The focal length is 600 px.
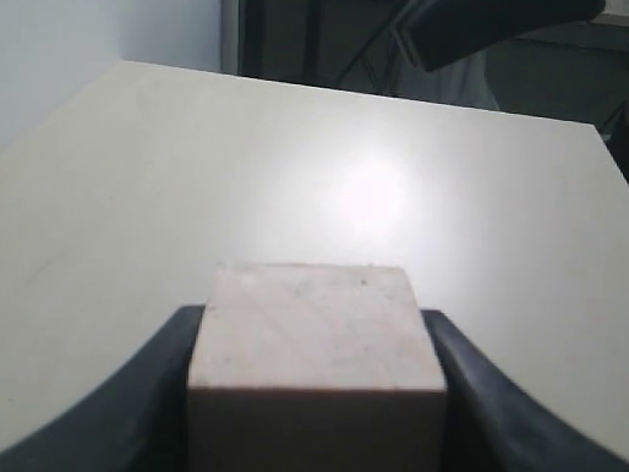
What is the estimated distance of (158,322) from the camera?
1.509 ft

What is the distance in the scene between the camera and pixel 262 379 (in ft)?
0.293

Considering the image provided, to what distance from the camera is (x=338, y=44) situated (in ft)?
9.856

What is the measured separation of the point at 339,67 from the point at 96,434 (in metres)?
2.812

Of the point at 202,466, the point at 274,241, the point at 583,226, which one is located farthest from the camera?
the point at 583,226

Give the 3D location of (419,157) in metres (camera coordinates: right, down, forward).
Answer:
(0.125, -0.095, 0.718)

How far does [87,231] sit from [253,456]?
50.9 cm

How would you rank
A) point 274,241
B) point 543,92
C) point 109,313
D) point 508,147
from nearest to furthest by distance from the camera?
point 109,313
point 274,241
point 508,147
point 543,92

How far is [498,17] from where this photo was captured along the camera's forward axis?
21.0 cm

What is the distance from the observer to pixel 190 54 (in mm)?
1174

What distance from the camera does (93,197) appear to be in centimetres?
58.3

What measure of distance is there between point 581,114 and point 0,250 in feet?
7.063

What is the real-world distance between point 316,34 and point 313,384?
90.99 inches

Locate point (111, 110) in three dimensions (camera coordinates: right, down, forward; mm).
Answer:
(-252, -156, 740)

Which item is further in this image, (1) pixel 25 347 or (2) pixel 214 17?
(2) pixel 214 17

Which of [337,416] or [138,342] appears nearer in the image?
[337,416]

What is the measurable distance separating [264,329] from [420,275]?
17.56 inches

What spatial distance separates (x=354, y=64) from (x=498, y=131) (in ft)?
6.451

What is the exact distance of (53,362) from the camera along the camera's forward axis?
1.381 ft

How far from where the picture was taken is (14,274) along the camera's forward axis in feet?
1.594

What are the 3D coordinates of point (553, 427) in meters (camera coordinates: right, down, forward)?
(0.030, 0.024, 0.077)

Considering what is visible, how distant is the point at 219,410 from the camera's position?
87 mm
